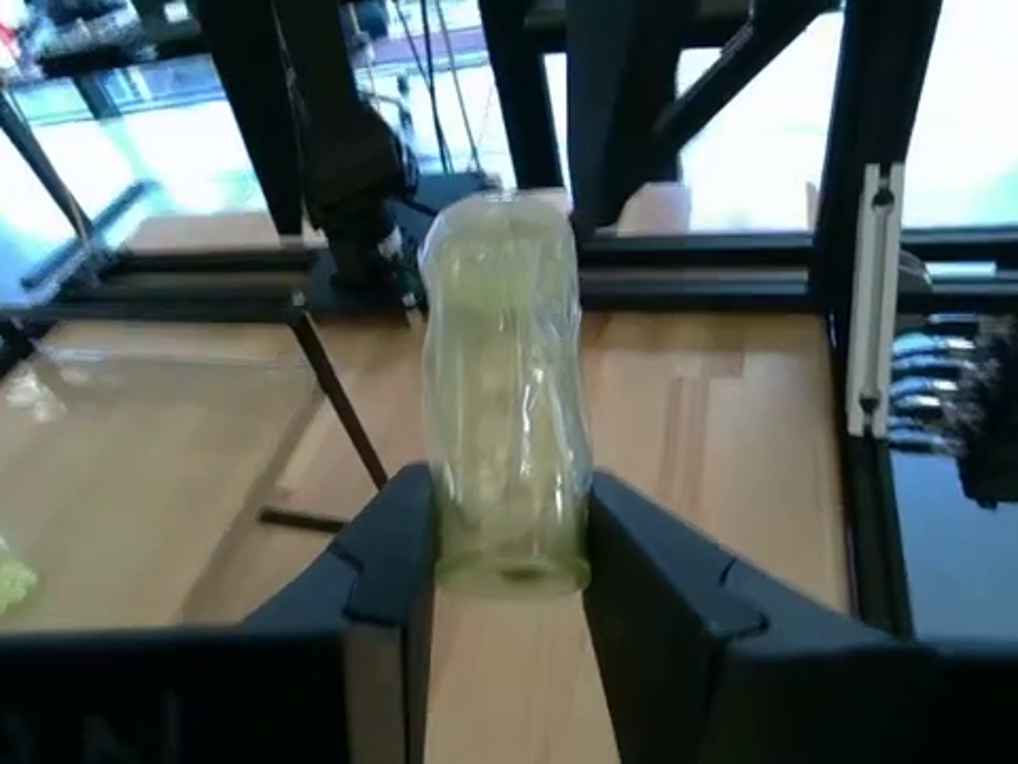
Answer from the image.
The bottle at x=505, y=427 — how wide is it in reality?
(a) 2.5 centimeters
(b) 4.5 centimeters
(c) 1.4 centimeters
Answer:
a
